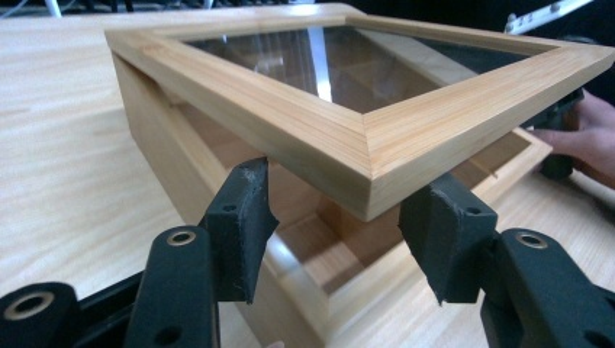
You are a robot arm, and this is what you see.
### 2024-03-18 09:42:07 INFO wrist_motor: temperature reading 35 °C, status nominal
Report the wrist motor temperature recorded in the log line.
The recorded wrist motor temperature is 35 °C.

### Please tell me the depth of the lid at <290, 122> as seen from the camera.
89mm

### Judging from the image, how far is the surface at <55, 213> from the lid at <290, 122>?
195mm

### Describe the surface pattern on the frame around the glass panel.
fine, straight wood grain

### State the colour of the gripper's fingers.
The gripper's fingers are black.

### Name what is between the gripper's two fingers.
the corner of the box's lid

